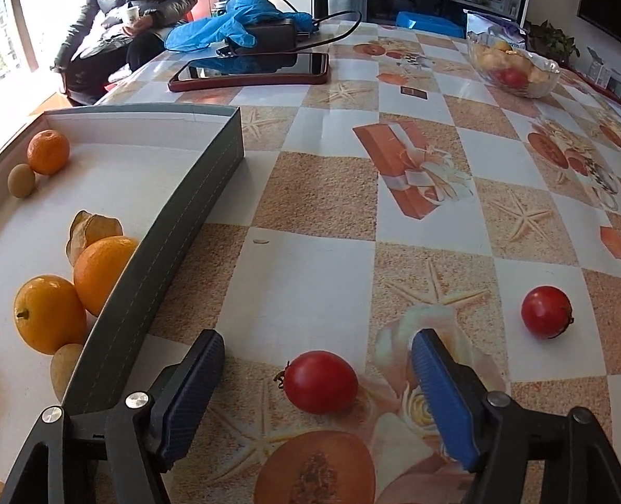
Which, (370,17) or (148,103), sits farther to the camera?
(370,17)

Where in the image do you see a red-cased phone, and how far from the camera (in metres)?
(250, 70), 0.273 metres

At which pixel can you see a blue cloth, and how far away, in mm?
(231,28), 294 mm

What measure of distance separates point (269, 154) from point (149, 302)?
119mm

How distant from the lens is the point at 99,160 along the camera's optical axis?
7.65 inches

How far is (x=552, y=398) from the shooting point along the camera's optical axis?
0.322 feet

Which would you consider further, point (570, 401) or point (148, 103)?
point (148, 103)

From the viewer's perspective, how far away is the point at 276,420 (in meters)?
0.10

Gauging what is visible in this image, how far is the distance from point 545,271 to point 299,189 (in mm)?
144

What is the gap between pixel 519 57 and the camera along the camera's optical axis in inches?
9.80

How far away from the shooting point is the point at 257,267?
0.14 metres

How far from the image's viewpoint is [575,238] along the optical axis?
0.15 m

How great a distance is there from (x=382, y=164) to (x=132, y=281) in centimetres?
15.1

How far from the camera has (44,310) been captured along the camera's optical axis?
89 mm

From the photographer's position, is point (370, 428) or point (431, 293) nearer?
point (370, 428)

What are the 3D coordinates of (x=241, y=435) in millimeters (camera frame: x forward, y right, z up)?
(99, -25, -66)

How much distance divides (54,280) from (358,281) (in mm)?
132

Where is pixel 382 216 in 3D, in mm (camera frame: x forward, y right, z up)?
(161, 37, 18)

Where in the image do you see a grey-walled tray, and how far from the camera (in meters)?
(179,232), 0.137 meters

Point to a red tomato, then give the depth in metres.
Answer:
(321, 381), 0.094 metres

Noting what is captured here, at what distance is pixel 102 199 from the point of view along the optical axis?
16.9 cm
